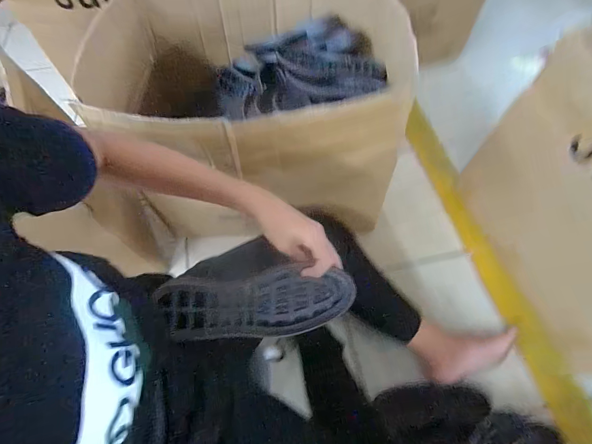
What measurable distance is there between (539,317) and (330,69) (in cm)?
74.5

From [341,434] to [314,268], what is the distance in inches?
16.99

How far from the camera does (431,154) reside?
1.033m

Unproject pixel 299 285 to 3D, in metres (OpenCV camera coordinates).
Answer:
(0.004, 0.084, 0.411)

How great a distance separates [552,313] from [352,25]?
2.624 ft

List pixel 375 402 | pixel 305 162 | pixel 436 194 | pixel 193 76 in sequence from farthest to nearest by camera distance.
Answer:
pixel 436 194 → pixel 193 76 → pixel 375 402 → pixel 305 162

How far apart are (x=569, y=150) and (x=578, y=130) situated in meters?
0.037

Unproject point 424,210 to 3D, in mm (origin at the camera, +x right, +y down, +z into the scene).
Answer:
(434, -38, 1049)

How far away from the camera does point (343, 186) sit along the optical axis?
691 millimetres

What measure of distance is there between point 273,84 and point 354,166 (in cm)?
35.3

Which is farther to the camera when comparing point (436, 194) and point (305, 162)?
point (436, 194)

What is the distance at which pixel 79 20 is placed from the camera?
36.28 inches

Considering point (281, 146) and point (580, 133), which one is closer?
point (281, 146)

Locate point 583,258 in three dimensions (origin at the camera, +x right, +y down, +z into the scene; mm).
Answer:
(591, 74, 636)

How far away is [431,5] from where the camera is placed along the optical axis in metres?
1.033

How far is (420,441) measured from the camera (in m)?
0.583

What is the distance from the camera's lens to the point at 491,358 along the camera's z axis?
0.708m

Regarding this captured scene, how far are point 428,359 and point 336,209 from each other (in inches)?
15.99

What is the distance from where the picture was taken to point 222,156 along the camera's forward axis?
505mm

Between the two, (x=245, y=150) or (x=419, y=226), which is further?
(x=419, y=226)

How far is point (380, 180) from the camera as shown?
70.3 cm

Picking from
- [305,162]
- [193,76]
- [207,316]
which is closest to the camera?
[207,316]

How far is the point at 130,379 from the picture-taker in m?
0.250
